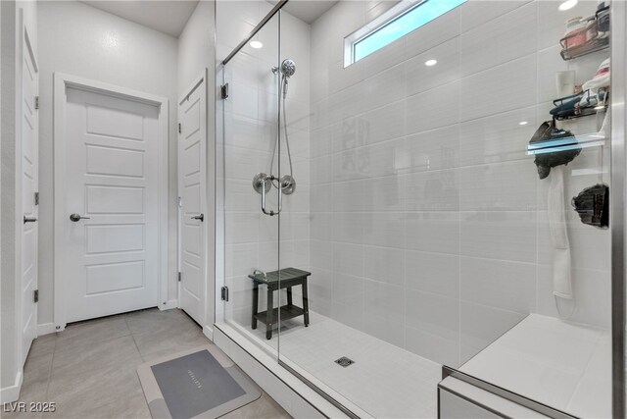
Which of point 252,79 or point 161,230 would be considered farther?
point 161,230

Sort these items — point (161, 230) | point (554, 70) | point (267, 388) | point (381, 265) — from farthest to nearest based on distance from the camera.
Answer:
point (161, 230), point (381, 265), point (267, 388), point (554, 70)

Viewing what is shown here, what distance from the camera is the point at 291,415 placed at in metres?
1.36

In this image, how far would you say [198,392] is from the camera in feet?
4.95

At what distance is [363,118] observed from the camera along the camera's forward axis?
2104mm

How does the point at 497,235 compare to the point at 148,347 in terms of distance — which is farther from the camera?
the point at 148,347

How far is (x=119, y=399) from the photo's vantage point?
1.45m

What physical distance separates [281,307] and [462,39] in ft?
6.53

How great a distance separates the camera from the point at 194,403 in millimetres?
1422

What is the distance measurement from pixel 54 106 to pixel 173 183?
106 cm

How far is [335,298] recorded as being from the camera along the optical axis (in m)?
2.25

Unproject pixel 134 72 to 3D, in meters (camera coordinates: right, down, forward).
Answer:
(-1.70, -1.30, 2.71)

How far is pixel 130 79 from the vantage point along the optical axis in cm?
269

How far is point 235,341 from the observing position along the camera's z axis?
1.84m

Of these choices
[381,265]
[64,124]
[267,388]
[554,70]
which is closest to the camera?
[554,70]

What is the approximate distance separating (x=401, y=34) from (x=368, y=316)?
1917 mm

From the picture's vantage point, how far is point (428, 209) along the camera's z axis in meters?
1.73

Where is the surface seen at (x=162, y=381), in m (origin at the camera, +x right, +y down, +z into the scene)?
(-0.85, 0.96, 1.61)

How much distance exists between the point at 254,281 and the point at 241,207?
1.83 feet

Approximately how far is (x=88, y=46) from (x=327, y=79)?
212cm

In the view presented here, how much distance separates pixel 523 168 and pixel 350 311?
56.7 inches

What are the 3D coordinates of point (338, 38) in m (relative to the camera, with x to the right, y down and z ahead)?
(0.20, -1.36, 2.29)
